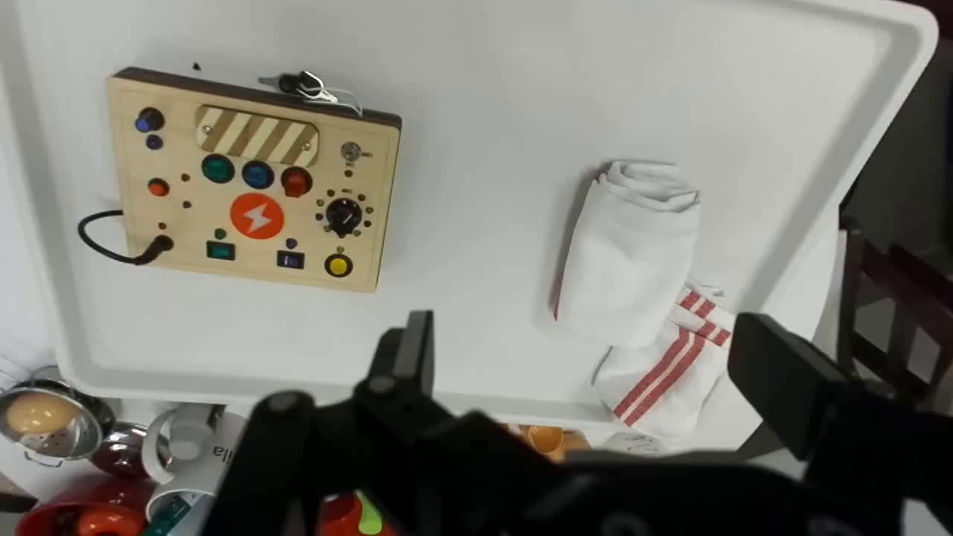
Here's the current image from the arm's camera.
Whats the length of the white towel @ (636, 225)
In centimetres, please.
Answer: 17.4 centimetres
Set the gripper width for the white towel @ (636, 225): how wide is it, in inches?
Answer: 4.0 inches
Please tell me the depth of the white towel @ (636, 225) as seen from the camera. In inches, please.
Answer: 17.7 inches
